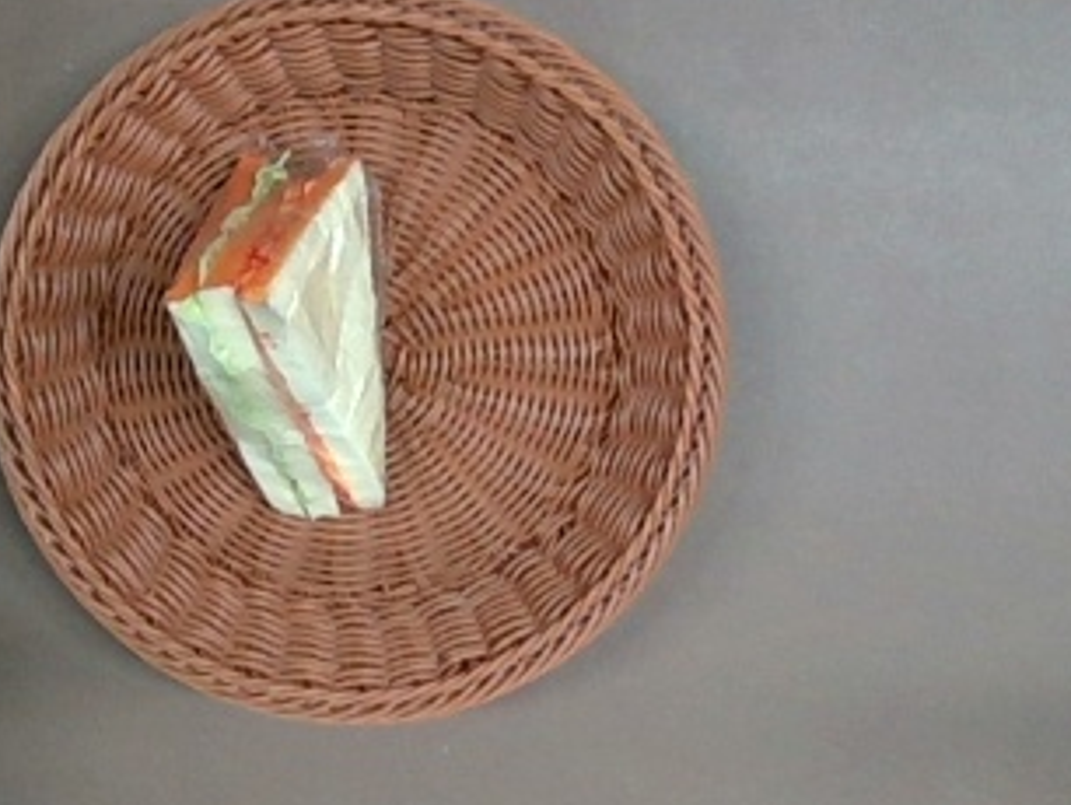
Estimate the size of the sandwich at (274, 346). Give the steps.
Actual size ≈ 14.8 cm
Edge pixels: (265, 148), (283, 511)
Size in the image = √((283 − 265)² + (511 − 148)²) = 363 px
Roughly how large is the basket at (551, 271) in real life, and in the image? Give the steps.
Actual size ≈ 29.2 cm
Edge pixels: (95, 613), (617, 91)
Size in the image = √((617 − 95)² + (613 − 91)²) = 738 px
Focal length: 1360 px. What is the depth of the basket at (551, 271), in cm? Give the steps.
Depth = focal length × actual size ÷ size in the image = 1360 × 29.2 ÷ 738 = 53.8 cm
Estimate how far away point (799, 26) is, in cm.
56.6
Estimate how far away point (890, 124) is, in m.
0.572
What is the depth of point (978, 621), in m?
0.601
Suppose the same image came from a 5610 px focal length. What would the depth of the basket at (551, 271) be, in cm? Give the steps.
Depth = focal length × actual size ÷ size in the image = 5610 × 29.2 ÷ 738 = 222.0 cm
